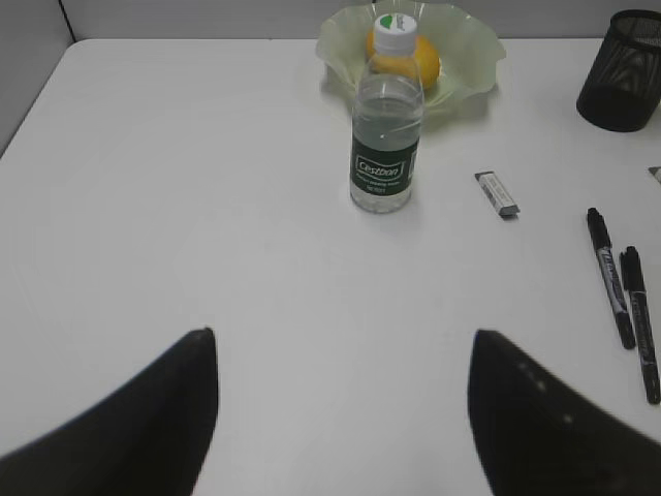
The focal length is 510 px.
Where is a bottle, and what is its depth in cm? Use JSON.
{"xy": [388, 105], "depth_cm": 39.8}
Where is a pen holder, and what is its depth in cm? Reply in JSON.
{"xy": [618, 100], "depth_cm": 53.8}
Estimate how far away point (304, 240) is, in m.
0.454
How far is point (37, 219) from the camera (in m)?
0.465
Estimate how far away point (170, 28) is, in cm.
66.3
